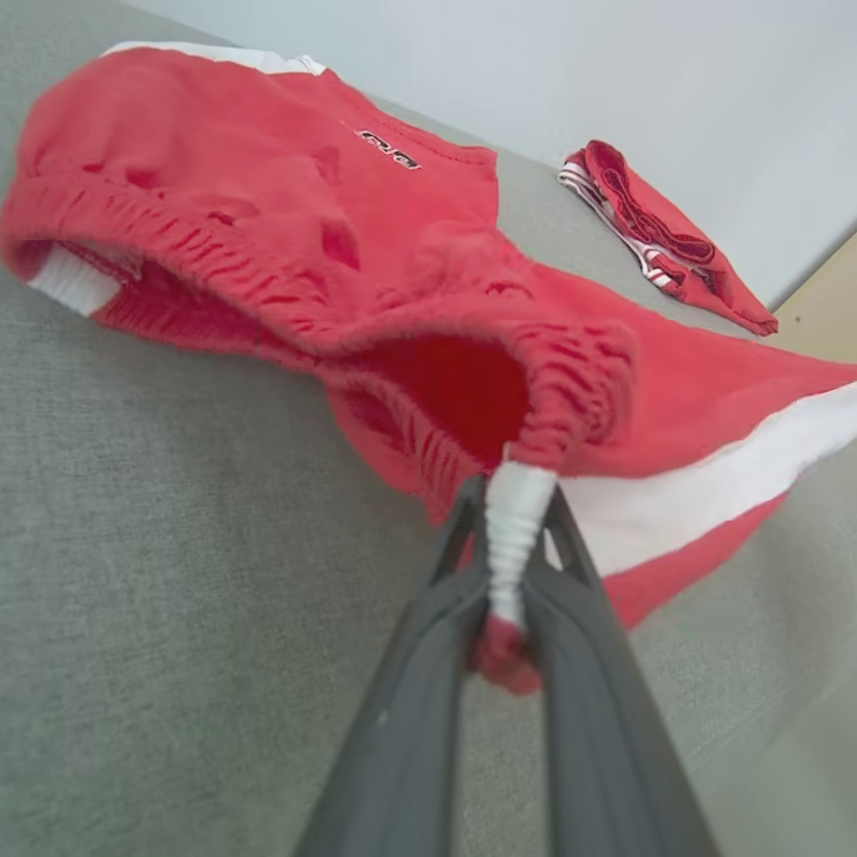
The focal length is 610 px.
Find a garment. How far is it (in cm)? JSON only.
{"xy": [688, 267], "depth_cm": 49.4}
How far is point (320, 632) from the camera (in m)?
0.163
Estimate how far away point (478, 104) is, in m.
0.677
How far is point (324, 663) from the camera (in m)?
0.159
